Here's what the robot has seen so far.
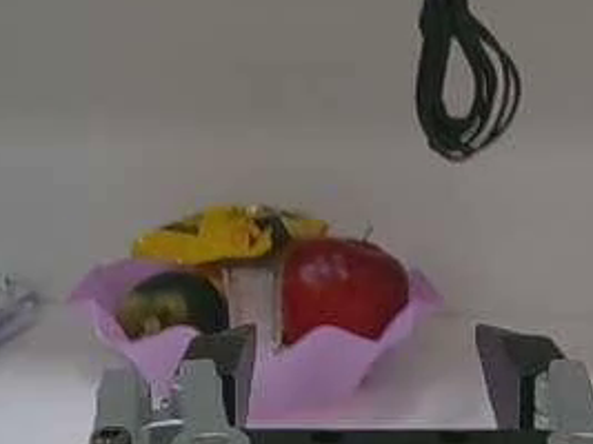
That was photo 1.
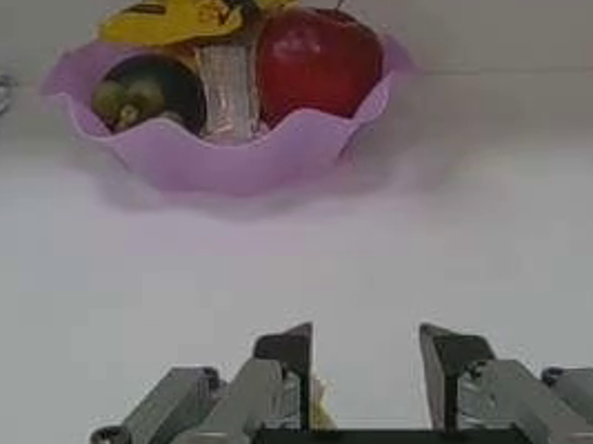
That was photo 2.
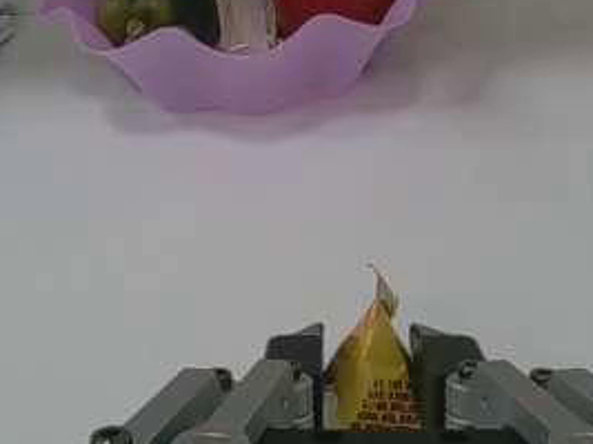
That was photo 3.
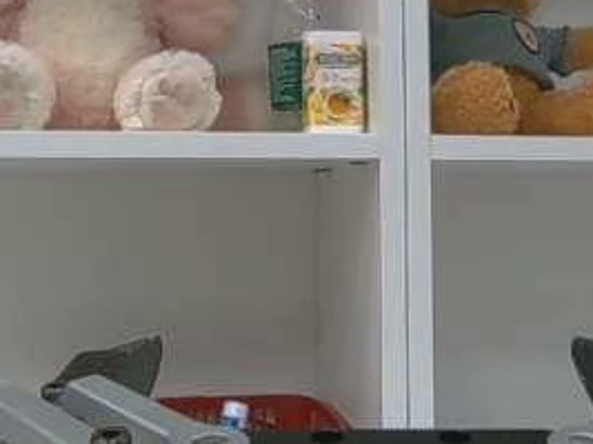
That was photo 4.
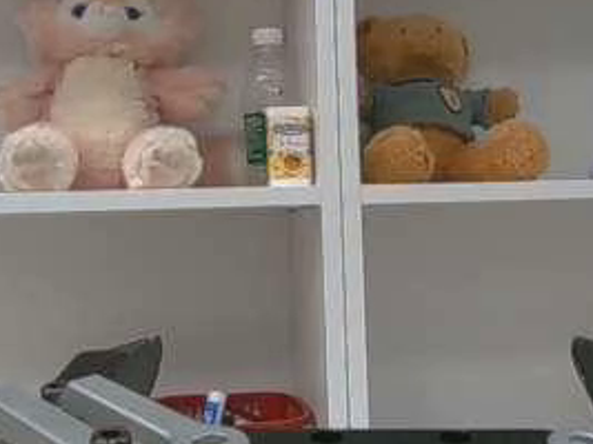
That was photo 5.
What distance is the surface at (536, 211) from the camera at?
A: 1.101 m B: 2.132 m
A
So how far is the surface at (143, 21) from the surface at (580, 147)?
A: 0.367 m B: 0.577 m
B
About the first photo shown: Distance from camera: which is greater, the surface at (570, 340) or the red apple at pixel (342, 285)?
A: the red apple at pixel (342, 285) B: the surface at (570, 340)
B
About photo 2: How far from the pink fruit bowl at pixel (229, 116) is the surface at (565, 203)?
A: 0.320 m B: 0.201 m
B
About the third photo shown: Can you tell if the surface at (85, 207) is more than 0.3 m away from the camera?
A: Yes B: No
A
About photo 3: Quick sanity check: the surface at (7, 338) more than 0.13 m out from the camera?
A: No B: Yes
B
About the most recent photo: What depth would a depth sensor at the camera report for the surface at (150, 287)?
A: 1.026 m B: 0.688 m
A
